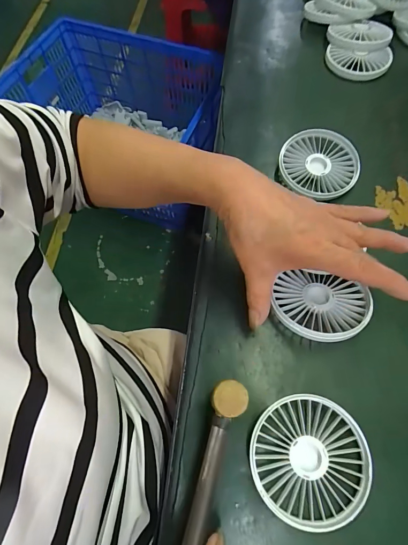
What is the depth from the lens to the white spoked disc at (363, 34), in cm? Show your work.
Edge pixels: (326, 36), (393, 36)
Physical size across the view ~ 9.8 cm
Apparent size = 393 - 326 = 67 px
Focal length ~ 310 px
Distance from the camera = focal length * physical size / apparent size = 310 * 9.8 / 67 = 45.3 cm
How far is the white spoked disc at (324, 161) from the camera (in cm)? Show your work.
Edge pixels: (278, 165), (360, 165)
Physical size across the view ~ 9.8 cm
Apparent size = 360 - 278 = 82 px
Distance from the camera = focal length * physical size / apparent size = 310 * 9.8 / 82 = 37.0 cm
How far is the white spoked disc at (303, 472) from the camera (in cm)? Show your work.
Edge pixels: (310, 394), (310, 532)
Physical size across the view ~ 10.7 cm
Apparent size = 532 - 394 = 138 px
Distance from the camera = focal length * physical size / apparent size = 310 * 10.7 / 138 = 24.0 cm
